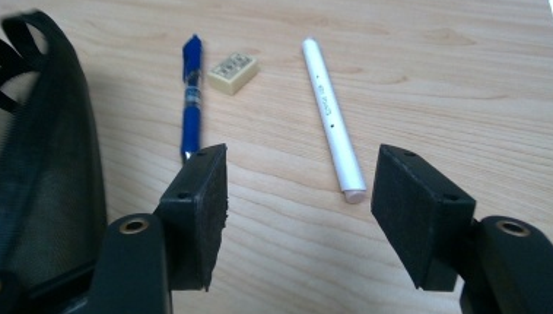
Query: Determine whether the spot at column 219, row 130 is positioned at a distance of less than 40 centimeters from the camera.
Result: Yes.
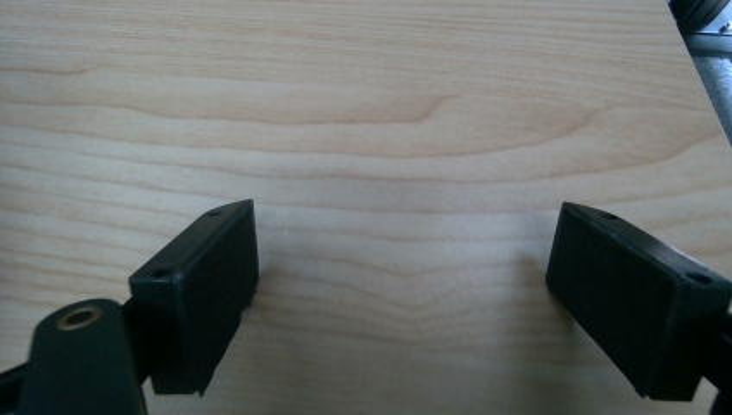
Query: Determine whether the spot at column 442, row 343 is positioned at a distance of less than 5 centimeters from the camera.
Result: No.
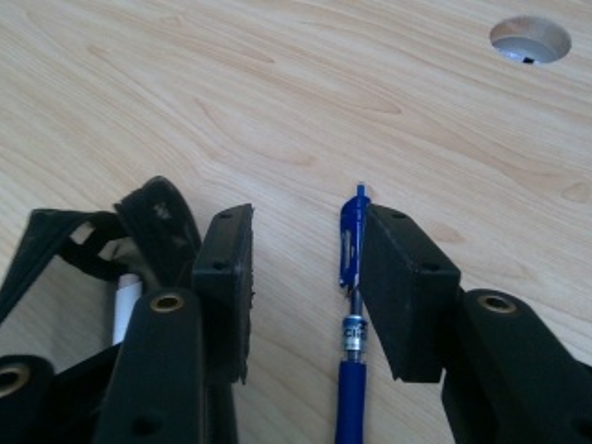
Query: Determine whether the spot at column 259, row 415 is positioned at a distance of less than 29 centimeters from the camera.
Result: Yes.
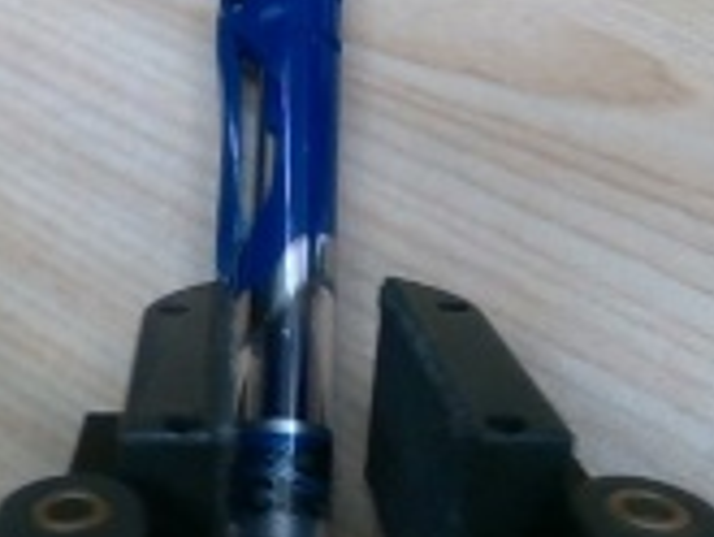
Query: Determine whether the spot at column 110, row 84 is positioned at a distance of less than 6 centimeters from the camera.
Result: No.
